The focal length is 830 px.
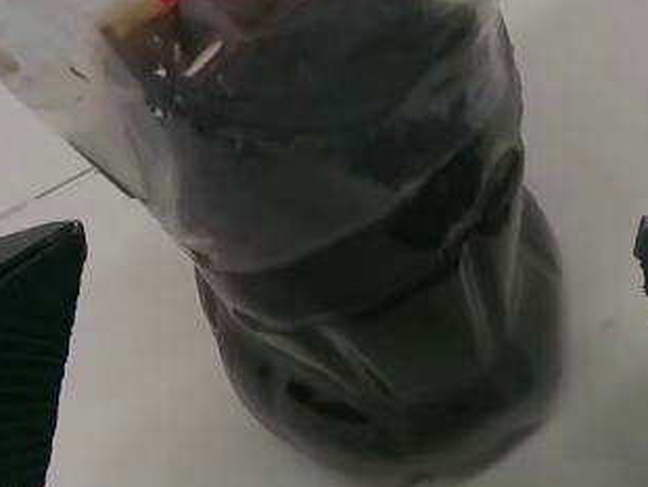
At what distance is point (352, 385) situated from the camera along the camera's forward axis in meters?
0.111

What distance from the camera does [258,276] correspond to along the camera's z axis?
0.088 metres

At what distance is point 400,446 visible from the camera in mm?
126

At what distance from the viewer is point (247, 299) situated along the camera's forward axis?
3.65 inches

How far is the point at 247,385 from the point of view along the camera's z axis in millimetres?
128

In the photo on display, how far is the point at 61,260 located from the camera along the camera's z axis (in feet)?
0.306

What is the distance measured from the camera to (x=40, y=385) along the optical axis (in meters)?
0.085

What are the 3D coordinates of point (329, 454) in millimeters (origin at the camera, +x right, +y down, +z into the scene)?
(1, 32, 133)

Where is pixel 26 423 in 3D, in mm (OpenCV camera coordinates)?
(-29, 17, 81)

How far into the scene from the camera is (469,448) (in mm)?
132

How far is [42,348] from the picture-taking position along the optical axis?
0.282 ft

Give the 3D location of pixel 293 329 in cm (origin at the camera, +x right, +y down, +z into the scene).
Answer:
(-0.4, 1.0, 9.7)
